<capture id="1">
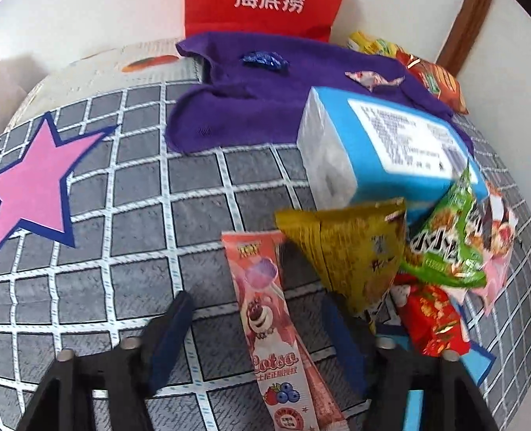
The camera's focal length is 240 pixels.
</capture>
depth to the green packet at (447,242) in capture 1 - 11.1 centimetres
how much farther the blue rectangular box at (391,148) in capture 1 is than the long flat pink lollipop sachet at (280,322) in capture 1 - 2.8 centimetres
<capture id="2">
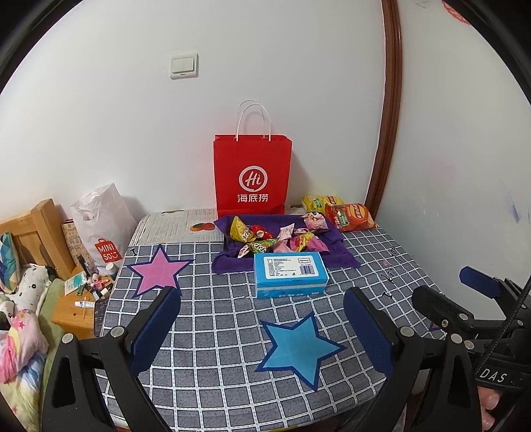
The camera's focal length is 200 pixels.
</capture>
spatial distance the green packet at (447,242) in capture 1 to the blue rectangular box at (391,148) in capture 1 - 6.4 centimetres
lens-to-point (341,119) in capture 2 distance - 65.0 centimetres
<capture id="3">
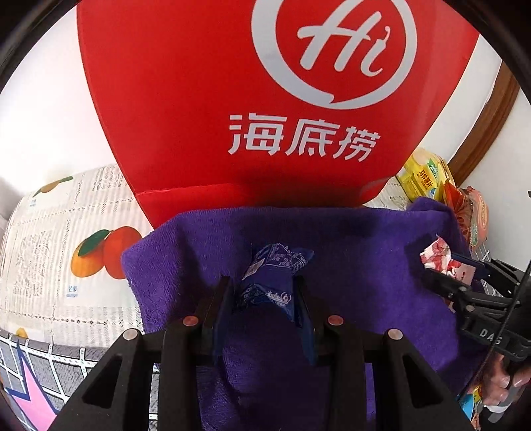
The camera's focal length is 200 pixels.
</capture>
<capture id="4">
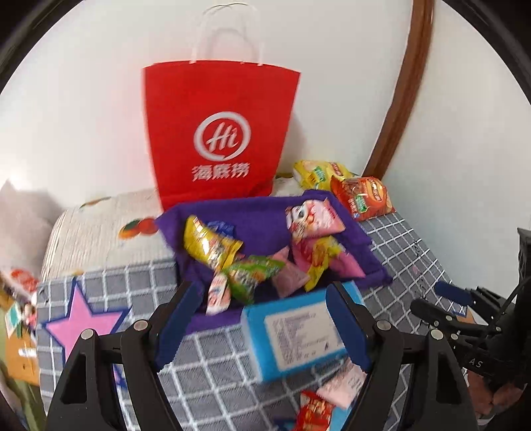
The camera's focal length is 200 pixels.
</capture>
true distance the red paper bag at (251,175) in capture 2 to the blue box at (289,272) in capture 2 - 31.1 centimetres
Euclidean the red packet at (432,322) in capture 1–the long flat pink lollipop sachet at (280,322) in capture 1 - 9.5 centimetres
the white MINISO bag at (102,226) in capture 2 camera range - 51.2 centimetres
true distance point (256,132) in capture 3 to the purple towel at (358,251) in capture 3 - 12.9 centimetres
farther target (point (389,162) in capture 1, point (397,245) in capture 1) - Point (389,162) in capture 1
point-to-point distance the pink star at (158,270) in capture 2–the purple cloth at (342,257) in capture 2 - 47.7 centimetres
